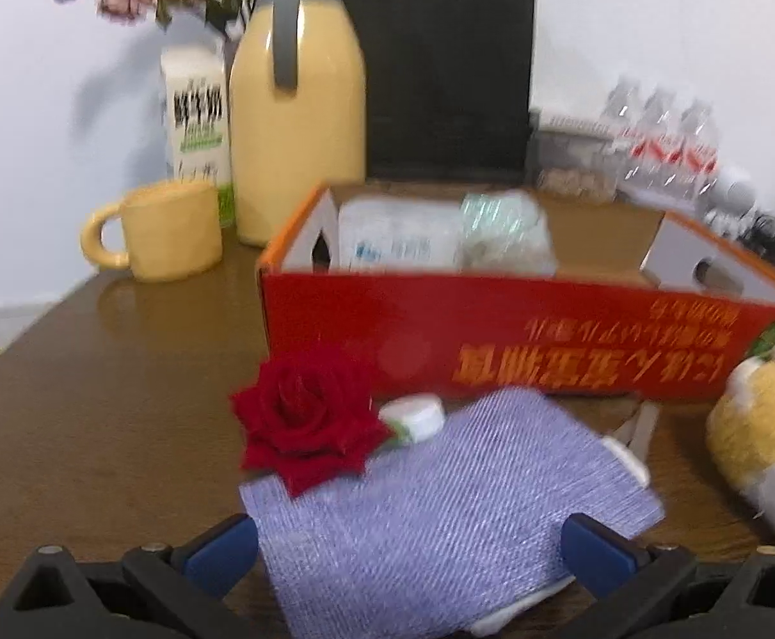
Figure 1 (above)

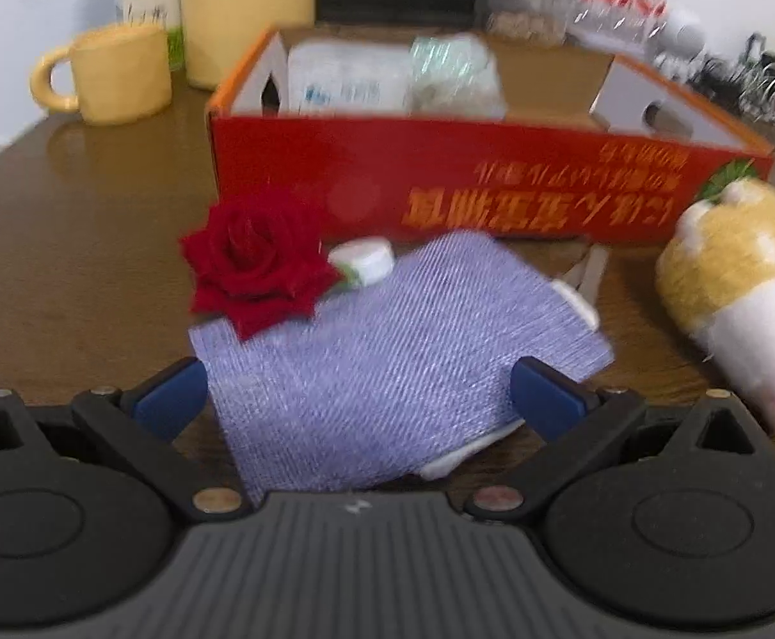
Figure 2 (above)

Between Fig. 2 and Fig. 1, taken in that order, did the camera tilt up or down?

Up

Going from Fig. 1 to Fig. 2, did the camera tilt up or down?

Down

